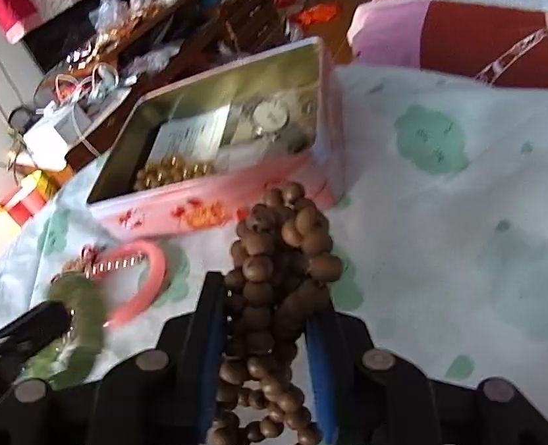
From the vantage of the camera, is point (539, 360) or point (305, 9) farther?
point (305, 9)

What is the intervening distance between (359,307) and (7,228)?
1.477 metres

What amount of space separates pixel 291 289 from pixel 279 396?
29 mm

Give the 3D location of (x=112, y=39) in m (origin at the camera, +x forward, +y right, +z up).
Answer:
(1.279, -0.588, 0.660)

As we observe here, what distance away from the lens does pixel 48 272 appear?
336 millimetres

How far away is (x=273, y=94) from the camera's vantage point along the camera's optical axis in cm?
36.4

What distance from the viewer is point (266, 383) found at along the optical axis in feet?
0.322

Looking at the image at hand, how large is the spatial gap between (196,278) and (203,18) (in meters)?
1.687

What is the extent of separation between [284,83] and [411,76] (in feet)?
0.387

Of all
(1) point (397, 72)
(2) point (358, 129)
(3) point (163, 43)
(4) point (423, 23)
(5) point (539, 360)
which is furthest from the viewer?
(3) point (163, 43)

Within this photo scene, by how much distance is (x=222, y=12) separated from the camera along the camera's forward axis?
5.311 ft

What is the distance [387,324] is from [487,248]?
65 mm

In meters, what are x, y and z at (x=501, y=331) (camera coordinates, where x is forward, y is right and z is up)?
(0.158, 0.103, -0.052)

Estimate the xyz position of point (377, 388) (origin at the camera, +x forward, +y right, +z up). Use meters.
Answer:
(0.072, 0.020, -0.032)

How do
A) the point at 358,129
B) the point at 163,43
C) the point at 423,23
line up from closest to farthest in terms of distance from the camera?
the point at 358,129
the point at 423,23
the point at 163,43

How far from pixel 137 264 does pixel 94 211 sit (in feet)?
0.180

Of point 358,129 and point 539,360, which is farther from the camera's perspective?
point 358,129

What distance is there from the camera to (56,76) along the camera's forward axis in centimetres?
130.8

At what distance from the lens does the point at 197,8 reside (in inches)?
64.14

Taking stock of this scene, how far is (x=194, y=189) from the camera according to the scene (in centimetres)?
26.3

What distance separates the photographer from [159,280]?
0.276 meters

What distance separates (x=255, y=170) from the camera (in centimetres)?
24.3

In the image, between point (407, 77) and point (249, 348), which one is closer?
point (249, 348)
